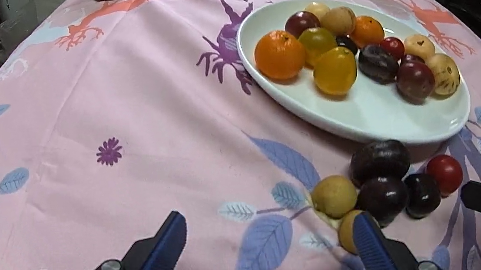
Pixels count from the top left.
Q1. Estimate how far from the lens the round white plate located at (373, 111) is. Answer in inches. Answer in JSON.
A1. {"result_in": 9.0}

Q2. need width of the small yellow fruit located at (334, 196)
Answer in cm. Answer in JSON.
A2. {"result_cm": 2.8}

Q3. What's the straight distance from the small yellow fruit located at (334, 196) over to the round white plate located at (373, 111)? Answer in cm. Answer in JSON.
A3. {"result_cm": 10.9}

